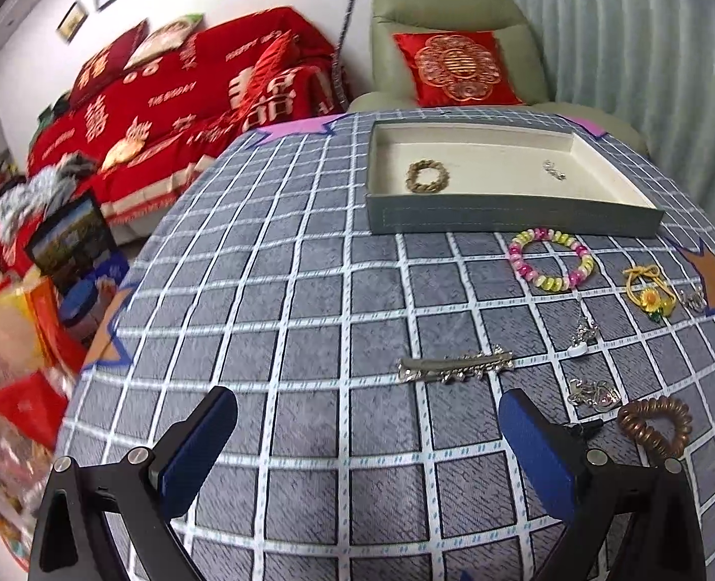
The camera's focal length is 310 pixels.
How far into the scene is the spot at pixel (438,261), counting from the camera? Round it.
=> Roughly 21 cm.
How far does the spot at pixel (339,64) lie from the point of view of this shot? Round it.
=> Roughly 79 cm.
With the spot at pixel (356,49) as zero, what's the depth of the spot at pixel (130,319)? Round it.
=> Roughly -108 cm.
